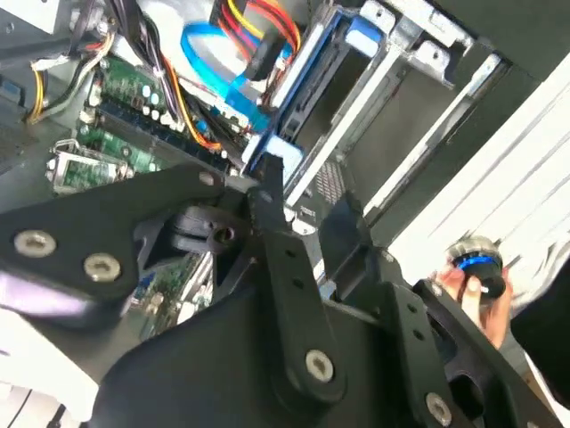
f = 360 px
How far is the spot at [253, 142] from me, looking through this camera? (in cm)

21.7 cm

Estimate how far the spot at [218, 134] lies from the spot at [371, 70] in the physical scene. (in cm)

14.4 cm

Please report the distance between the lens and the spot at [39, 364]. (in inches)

2.4 in

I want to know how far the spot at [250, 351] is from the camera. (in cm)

6.7 cm

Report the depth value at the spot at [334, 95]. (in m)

0.196 m

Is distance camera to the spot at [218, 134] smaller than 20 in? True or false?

true

